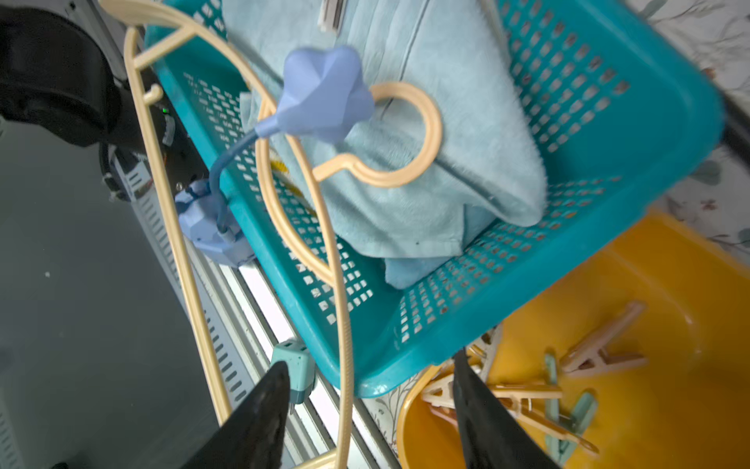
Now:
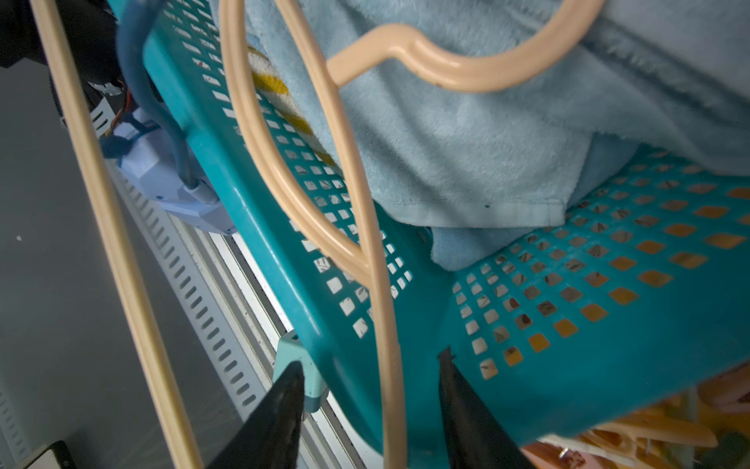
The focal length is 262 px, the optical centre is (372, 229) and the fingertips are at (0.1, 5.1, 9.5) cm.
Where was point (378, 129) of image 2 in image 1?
[346, 196]
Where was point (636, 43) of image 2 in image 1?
[459, 165]
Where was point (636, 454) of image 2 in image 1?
[521, 411]
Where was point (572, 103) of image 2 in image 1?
[441, 189]
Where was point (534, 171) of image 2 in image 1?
[437, 222]
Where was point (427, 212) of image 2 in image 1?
[380, 247]
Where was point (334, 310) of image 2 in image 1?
[315, 307]
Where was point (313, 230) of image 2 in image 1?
[303, 257]
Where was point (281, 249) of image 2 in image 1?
[284, 270]
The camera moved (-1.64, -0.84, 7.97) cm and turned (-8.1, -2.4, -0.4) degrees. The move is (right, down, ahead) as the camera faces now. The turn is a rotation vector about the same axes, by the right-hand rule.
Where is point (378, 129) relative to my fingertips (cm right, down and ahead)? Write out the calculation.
In image 1: (346, 196)
Lens distortion: small, but non-square pixels can throw off triangulation
Estimated depth ≈ 14.4 cm
Right of the camera ≈ 0.4 cm
Down from the camera ≈ -5.1 cm
Offset = (right, down, depth) - fingertips = (0.4, -5.1, 14.4) - (0.1, 5.1, 9.5) = (0.3, -10.2, 4.9) cm
Between the fingers? no
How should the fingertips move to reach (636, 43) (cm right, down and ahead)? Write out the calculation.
In image 1: (459, 165)
Lens distortion: small
Without the rotation = (459, 165) rotated by (8.1, 2.4, 0.4) degrees = (476, 123)
Disparity in x = 476 - 636 = -160 px
Pixels from centre = 476 - 372 = 104 px
Depth = (focal length * move right - pixels from centre * move ahead) / disparity = (262 * (-1.64) - 104 * 7.97) / (-160) = (-429.68 - 828.88) / (-160) = -1258.56 / (-160) = 7.9 cm
Right of the camera ≈ 8.0 cm
Down from the camera ≈ -5.2 cm
Offset = (right, down, depth) - fingertips = (8.0, -5.2, 7.9) - (0.1, 5.1, 9.5) = (7.9, -10.3, -1.6) cm
Between the fingers? no
